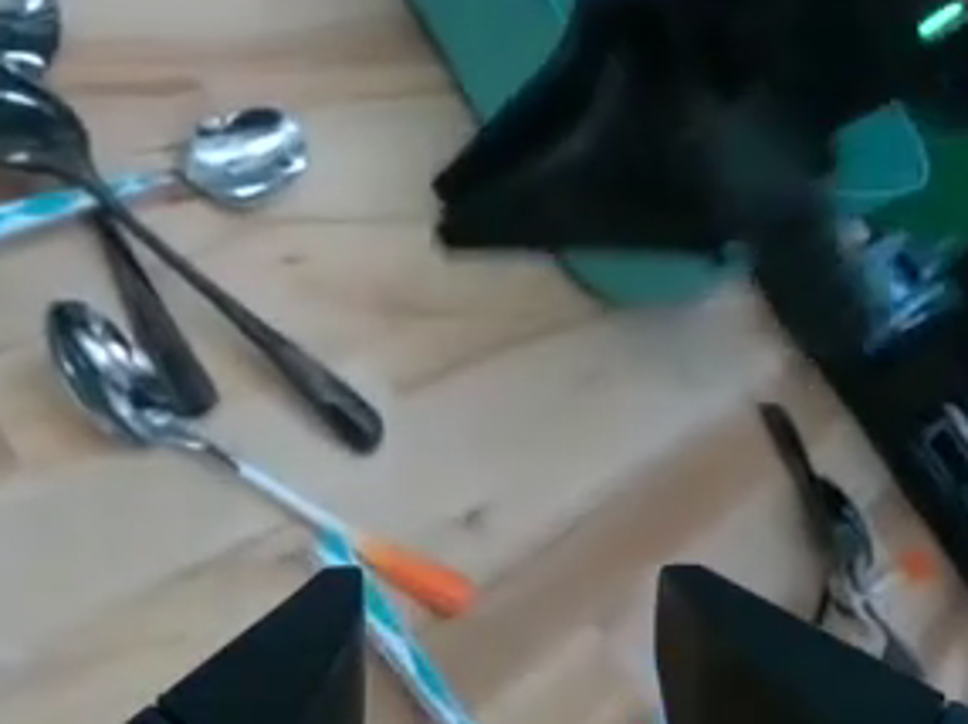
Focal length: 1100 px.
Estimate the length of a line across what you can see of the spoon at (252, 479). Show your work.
Physical size ≈ 15.7 cm
Edges: (46, 330), (435, 612)
Size in pixels = √((435 − 46)² + (612 − 330)²) = 480 px
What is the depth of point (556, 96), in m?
0.296
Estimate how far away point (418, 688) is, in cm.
35.3
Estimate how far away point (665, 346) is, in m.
0.548
